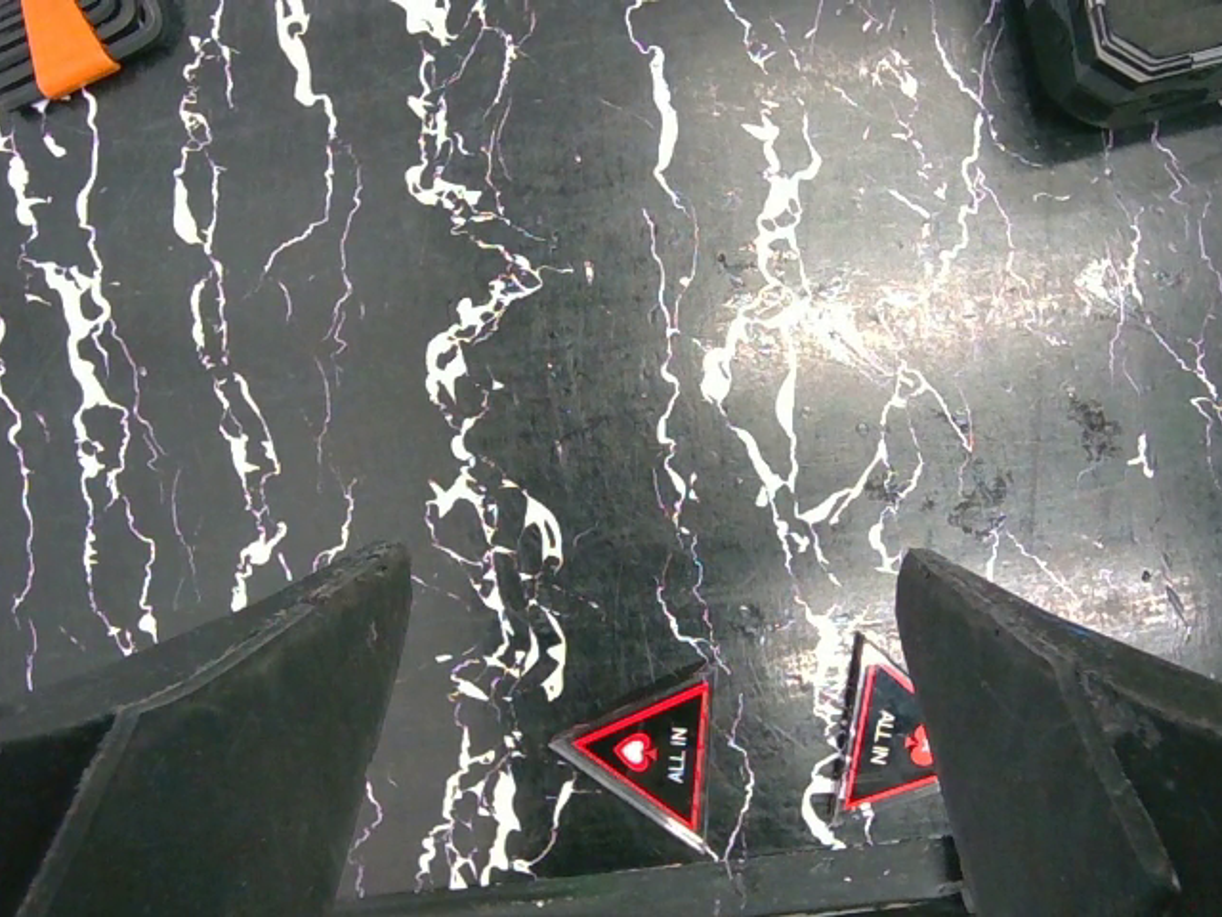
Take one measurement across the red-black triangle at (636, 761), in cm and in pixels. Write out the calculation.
Real size ≈ 5.2 cm
Edge pixels: (567, 759), (705, 763)
Apparent size = √((705 - 567)² + (763 - 759)²) = 138 px
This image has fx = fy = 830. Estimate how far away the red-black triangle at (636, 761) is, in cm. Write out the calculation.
Depth = focal length · real size / apparent size = 830 · 5.2 / 138 = 31.3 cm
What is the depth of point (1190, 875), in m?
0.07
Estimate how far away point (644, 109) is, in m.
0.32
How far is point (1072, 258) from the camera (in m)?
0.31
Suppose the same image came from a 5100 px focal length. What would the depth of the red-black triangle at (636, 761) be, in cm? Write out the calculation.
Depth = focal length · real size / apparent size = 5100 · 5.2 / 138 = 192.2 cm
